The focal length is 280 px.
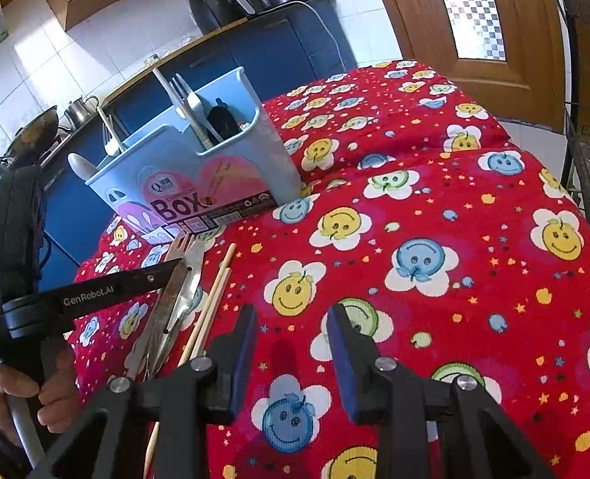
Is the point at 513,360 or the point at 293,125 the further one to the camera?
the point at 293,125

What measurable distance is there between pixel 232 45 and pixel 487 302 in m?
1.067

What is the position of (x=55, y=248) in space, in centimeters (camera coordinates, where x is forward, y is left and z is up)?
(57.5, 68.3, -2.4)

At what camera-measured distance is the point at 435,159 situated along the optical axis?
0.194 meters

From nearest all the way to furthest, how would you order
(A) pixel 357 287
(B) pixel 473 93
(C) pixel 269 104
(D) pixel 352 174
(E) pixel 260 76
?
(A) pixel 357 287 → (D) pixel 352 174 → (C) pixel 269 104 → (E) pixel 260 76 → (B) pixel 473 93

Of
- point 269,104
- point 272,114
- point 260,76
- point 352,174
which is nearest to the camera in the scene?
point 352,174

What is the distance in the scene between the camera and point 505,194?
13.5 centimetres

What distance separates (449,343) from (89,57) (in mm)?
1488

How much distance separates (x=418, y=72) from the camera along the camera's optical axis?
0.320m

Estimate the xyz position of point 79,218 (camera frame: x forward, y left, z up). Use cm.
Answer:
(61.8, 61.5, 6.1)

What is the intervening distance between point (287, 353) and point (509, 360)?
107mm

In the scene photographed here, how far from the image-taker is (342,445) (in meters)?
0.090

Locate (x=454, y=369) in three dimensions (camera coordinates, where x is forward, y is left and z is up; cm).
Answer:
(9.2, -6.7, -5.4)

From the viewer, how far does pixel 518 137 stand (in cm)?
91.3

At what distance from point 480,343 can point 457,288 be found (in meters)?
0.031

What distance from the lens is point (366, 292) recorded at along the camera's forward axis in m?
0.137

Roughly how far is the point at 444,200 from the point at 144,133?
275 mm

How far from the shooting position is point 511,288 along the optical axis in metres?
0.101

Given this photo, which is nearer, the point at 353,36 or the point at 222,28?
the point at 222,28

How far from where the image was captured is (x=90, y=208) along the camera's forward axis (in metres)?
0.636

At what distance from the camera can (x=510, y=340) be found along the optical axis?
0.087m

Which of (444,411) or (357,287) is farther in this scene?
(357,287)

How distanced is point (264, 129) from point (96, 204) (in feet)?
2.317
